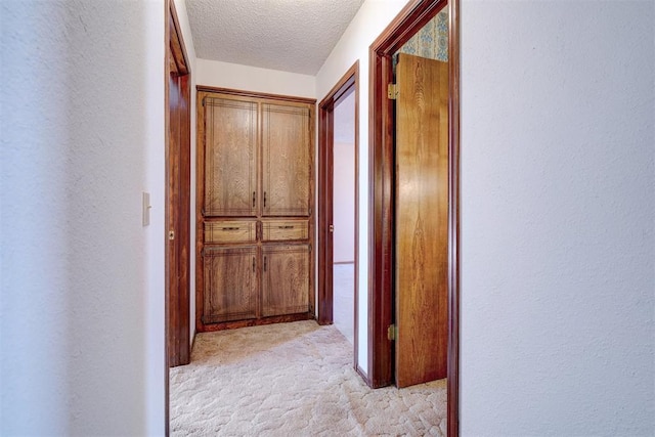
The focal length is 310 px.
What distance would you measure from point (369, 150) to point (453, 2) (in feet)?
2.91

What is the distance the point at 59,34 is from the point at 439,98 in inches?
77.0

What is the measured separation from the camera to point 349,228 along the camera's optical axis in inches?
274

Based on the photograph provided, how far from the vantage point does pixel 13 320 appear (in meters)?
0.43

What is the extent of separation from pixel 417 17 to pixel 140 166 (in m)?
1.46

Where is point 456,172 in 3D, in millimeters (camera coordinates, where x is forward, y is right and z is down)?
(1259, 522, -186)

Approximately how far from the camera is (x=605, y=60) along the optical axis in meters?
0.78

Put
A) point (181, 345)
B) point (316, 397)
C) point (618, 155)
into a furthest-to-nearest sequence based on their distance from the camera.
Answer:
1. point (181, 345)
2. point (316, 397)
3. point (618, 155)

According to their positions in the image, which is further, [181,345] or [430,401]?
[181,345]

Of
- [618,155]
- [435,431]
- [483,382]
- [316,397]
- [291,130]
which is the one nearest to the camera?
[618,155]

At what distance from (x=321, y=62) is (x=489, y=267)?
2.53 m

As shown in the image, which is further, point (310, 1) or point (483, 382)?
point (310, 1)

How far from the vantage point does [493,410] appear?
1093mm

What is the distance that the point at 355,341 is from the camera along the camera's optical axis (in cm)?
220

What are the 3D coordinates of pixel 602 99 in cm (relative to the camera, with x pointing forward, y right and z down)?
(78, 69, -30)

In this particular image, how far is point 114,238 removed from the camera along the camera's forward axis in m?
0.80

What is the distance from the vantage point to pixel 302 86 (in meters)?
3.20

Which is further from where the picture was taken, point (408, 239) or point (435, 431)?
point (408, 239)

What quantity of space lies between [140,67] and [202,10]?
153 cm

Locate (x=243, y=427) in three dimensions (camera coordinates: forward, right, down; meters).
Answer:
(1.61, -0.44, 1.08)

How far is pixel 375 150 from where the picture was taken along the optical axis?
6.39ft

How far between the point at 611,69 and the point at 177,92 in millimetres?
2417

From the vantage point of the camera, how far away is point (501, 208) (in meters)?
1.07
